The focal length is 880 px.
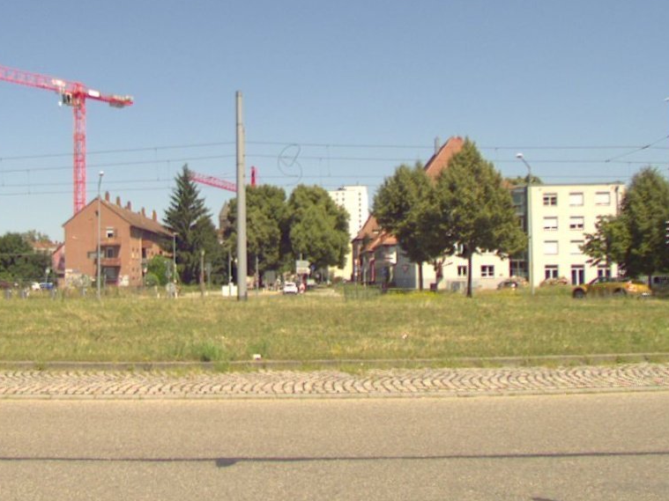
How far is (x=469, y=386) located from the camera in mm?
10514

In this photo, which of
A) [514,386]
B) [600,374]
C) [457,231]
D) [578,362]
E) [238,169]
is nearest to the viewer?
[514,386]

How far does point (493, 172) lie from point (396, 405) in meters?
63.5

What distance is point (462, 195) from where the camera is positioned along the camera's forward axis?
69.2 m

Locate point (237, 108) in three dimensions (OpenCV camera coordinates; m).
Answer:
(-4.00, -5.66, 36.08)

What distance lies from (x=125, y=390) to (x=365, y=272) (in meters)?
68.9

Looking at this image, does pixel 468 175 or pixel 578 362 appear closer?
pixel 578 362

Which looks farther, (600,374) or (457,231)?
(457,231)

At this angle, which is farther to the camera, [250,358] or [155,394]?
[250,358]

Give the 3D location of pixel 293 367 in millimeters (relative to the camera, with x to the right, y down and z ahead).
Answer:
(-572, 1508, 11708)

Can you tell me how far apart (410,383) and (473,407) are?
1.22 m

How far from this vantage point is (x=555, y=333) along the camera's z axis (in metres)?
17.1

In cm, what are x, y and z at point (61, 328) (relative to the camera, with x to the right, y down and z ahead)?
(-550, 155, 1712)

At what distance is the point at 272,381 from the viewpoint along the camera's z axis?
424 inches

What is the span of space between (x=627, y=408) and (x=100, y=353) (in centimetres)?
671

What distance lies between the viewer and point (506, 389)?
1044 cm

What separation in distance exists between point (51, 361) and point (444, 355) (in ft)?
17.6

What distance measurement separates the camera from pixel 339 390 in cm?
1017

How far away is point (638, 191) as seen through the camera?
7453 centimetres

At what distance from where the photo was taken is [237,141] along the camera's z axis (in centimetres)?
3592

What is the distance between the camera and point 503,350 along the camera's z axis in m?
13.3

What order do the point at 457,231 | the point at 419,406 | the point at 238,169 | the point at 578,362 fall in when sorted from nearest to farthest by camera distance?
1. the point at 419,406
2. the point at 578,362
3. the point at 238,169
4. the point at 457,231

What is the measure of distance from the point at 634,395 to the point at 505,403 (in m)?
1.77
